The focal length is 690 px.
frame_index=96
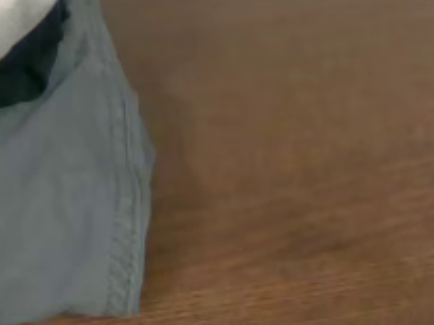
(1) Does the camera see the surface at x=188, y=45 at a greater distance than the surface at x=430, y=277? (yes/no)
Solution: yes
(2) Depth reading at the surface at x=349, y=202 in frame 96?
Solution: 31.1 cm
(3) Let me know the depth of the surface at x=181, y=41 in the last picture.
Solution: 39.5 cm
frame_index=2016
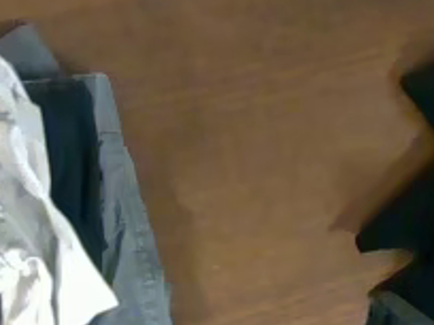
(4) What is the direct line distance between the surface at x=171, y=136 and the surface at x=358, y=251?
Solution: 15.0 cm
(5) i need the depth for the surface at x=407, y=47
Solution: 51.1 cm
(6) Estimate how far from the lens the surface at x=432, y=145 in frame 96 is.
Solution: 33.4 cm
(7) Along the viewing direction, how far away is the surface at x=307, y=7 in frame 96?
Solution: 41.7 cm
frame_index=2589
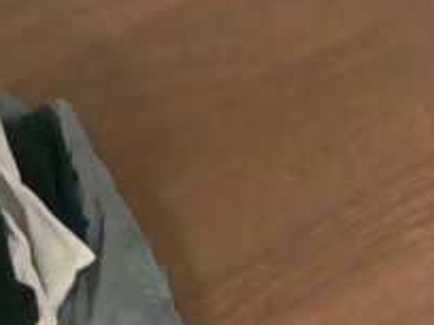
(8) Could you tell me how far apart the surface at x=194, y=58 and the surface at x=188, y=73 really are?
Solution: 1.5 cm
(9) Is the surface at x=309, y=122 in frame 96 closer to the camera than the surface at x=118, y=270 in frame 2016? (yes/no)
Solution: yes
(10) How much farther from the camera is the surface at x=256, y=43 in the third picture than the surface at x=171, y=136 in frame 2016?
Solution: 7.9 cm
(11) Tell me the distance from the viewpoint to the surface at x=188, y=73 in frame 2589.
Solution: 56.7 cm
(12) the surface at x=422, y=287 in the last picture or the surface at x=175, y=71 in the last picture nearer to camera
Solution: the surface at x=422, y=287 in the last picture
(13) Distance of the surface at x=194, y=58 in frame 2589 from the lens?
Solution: 57.3 cm
